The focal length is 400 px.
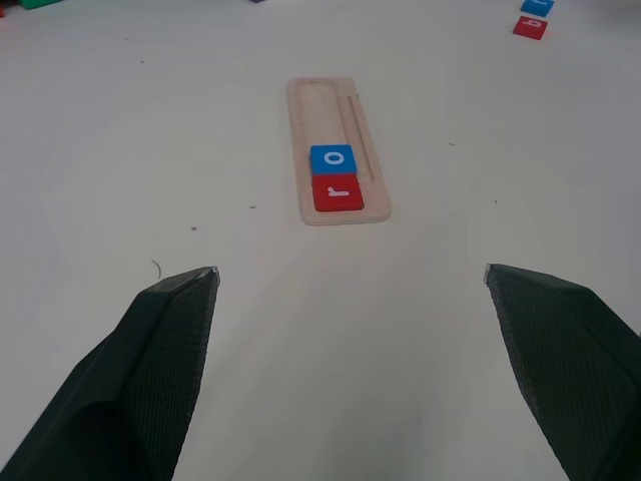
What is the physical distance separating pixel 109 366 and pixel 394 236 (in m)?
0.219

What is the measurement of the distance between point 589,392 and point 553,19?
581mm

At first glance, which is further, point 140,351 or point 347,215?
point 347,215

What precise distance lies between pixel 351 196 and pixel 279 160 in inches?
2.76

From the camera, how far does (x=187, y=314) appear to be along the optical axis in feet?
0.266

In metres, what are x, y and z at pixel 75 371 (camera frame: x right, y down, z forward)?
(-0.040, 0.021, 0.063)

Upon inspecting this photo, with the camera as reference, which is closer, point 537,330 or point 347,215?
point 537,330

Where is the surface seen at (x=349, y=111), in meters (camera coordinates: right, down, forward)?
(0.025, -0.116, 0.345)

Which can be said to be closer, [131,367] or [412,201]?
[131,367]

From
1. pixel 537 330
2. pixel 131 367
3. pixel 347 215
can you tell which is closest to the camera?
pixel 131 367

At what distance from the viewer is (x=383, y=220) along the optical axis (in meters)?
0.271

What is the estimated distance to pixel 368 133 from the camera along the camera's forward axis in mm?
327

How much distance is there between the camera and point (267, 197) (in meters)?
0.278

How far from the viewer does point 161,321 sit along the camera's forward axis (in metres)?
0.069

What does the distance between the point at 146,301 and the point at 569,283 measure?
8.5cm

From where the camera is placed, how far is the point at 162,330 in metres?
0.069

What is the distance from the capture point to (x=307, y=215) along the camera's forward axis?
0.270 metres

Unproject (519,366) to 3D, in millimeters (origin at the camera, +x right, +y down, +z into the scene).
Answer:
(45, 28, 89)

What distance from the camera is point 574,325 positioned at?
7.0 cm

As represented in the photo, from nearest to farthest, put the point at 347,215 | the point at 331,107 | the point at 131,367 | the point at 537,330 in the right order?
the point at 131,367, the point at 537,330, the point at 347,215, the point at 331,107

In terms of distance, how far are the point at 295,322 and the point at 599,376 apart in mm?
163

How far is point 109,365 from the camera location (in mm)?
61
